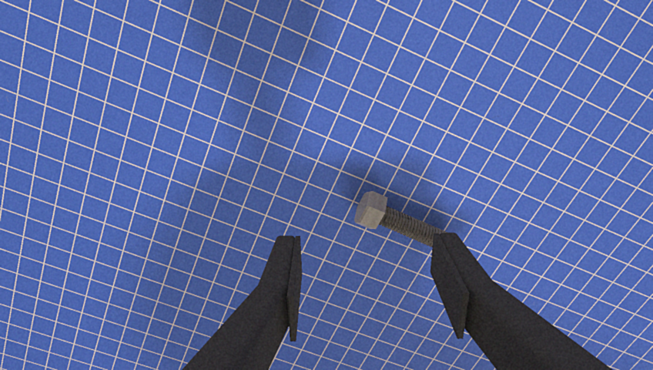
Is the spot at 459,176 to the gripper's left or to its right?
right
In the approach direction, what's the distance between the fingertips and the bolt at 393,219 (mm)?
37 millimeters
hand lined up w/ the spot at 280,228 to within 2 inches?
yes
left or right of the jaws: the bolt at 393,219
right
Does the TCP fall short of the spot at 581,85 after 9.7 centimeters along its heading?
no
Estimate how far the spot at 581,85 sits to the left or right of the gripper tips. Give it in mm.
right by 77 millimeters
